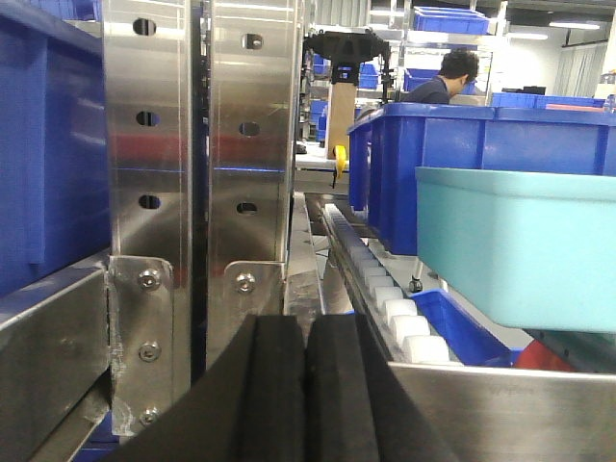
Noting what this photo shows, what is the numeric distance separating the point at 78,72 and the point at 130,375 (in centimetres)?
21.6

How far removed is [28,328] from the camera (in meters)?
0.23

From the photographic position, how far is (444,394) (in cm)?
20.5

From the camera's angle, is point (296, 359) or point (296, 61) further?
point (296, 61)

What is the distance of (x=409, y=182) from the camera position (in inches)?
21.38

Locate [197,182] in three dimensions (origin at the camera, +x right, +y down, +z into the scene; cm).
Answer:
(-5.9, -1.7, 28.8)

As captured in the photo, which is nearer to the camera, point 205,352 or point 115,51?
point 115,51

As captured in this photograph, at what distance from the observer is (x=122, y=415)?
316 mm

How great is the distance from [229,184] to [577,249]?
22.8cm

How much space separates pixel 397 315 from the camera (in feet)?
1.12

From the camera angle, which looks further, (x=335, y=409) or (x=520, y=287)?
(x=520, y=287)

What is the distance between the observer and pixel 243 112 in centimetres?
27.5

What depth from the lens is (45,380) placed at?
0.24m

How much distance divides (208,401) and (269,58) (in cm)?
22.1

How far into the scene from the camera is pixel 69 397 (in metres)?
0.27

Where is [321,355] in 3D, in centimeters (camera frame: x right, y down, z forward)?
(0.5, 2.9, 9.4)

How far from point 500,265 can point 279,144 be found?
17.4 cm
